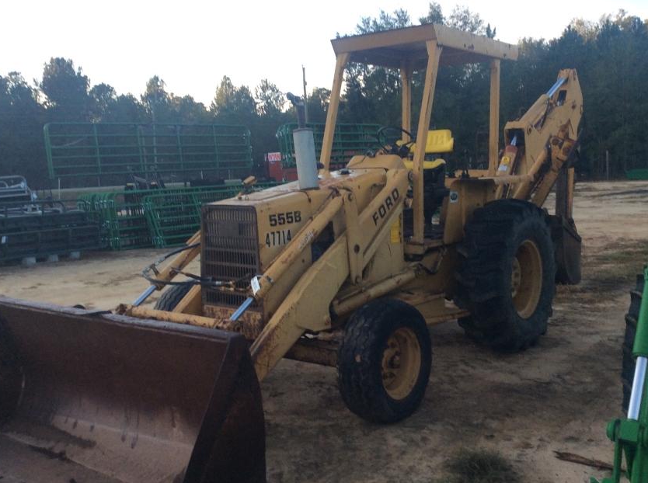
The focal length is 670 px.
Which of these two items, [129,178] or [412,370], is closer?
[412,370]

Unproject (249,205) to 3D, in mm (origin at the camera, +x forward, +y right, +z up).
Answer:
(4312, -474, 231)

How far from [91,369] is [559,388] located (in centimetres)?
330

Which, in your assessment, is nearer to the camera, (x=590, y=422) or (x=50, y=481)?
(x=50, y=481)

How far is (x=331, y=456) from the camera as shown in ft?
13.1

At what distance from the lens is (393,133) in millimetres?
6292

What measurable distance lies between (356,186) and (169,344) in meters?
1.94

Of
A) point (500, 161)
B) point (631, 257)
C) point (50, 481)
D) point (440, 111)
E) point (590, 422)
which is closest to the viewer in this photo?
point (50, 481)

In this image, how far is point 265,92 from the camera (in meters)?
64.0

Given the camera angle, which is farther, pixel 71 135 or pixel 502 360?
pixel 71 135

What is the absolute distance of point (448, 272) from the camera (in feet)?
19.4

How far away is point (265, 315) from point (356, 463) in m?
1.03

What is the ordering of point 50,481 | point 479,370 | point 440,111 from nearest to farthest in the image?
point 50,481
point 479,370
point 440,111

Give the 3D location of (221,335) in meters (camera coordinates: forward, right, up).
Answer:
(3.26, -0.49, -0.46)

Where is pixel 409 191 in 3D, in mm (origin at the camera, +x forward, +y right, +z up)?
(5248, 667, 389)

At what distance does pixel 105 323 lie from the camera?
380cm

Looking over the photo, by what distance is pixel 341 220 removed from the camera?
4677 mm

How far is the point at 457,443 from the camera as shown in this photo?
4105 mm

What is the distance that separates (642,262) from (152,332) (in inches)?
332

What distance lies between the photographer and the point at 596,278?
8.96 metres

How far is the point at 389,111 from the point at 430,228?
10.9 m

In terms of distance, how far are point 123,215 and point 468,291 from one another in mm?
10933

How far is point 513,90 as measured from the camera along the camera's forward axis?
1421 inches
